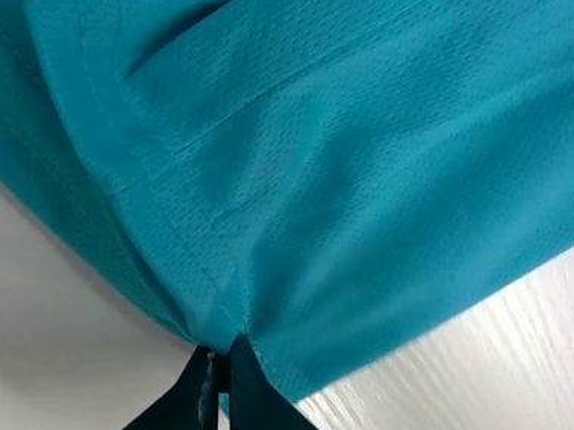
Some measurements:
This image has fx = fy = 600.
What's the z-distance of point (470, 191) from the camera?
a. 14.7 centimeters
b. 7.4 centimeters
a.
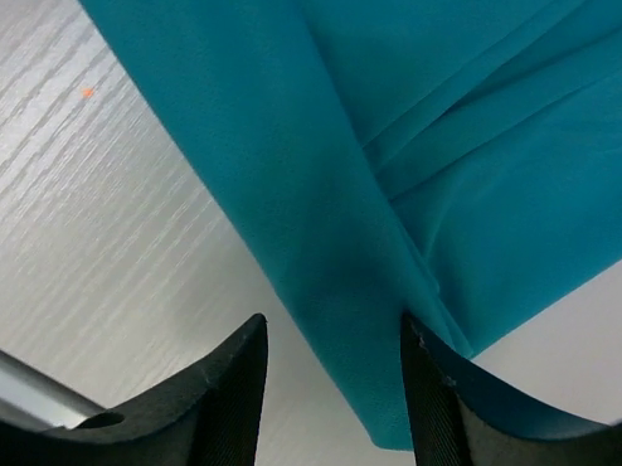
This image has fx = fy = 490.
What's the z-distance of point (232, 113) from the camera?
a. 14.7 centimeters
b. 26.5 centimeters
a.
